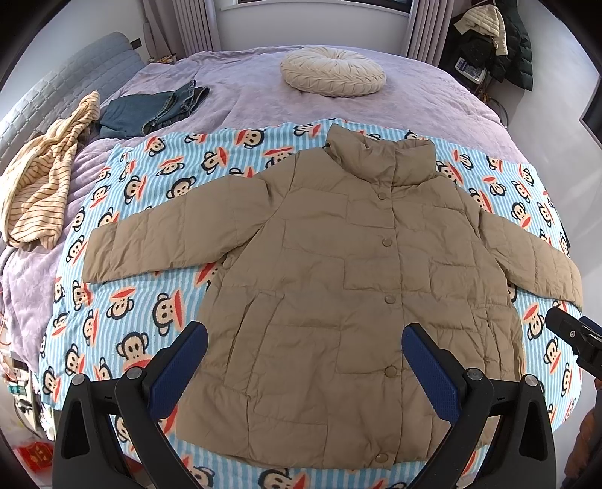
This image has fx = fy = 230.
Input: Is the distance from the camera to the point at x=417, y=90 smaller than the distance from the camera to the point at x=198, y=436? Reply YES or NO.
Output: NO
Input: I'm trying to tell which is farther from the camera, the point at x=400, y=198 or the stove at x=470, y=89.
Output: not in view
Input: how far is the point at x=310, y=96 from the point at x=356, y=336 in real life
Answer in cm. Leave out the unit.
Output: 68.9
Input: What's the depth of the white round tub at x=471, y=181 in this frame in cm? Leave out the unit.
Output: no white round tub visible
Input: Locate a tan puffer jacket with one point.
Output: x=339, y=286
